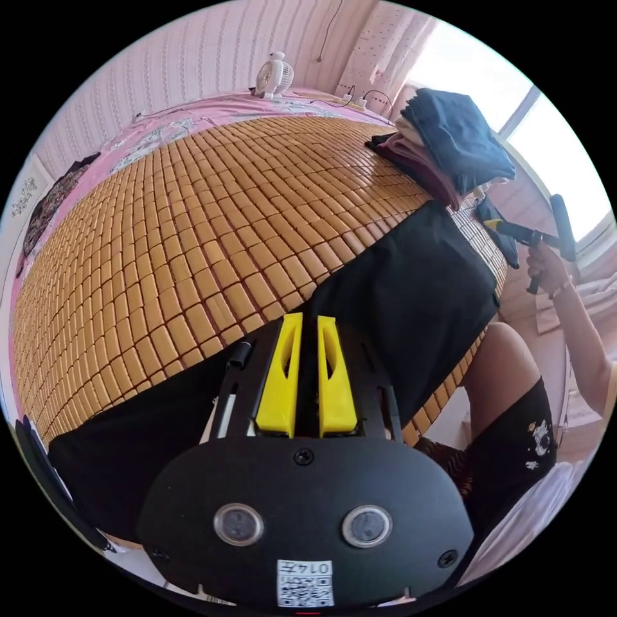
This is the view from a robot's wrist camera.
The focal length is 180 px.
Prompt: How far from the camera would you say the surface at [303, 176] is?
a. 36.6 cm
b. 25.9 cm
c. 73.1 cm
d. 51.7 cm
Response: b

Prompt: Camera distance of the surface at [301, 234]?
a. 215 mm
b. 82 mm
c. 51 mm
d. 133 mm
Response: a

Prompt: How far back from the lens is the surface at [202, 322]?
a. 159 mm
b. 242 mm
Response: a

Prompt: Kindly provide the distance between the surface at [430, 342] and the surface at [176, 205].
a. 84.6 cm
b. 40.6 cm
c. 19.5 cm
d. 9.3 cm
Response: b

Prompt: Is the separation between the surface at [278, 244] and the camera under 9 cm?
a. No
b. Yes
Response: a

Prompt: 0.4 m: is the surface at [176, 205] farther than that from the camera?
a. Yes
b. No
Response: b

